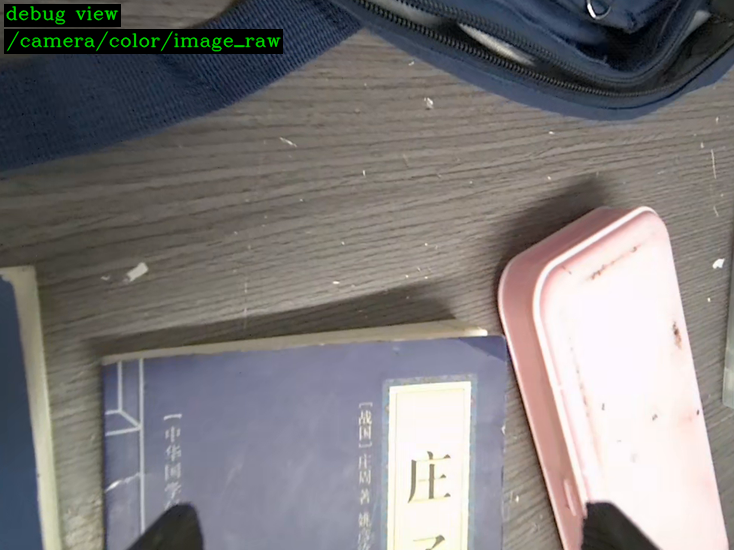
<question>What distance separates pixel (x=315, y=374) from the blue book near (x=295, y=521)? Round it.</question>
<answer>~0.05 meters</answer>
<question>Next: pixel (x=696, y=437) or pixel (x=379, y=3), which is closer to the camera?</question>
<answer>pixel (x=379, y=3)</answer>
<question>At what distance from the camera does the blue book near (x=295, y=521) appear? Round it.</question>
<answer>~0.17 meters</answer>
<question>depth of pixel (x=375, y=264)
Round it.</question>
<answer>~0.19 meters</answer>
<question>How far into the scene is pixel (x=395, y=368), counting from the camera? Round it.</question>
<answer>~0.18 meters</answer>
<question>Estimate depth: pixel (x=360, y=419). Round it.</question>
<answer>~0.17 meters</answer>
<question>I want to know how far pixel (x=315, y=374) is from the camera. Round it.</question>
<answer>~0.17 meters</answer>
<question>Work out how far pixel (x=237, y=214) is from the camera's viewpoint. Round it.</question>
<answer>~0.17 meters</answer>
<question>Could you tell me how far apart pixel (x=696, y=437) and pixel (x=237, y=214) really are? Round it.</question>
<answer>~0.24 meters</answer>
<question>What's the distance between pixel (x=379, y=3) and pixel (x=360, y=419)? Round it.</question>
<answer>~0.13 meters</answer>
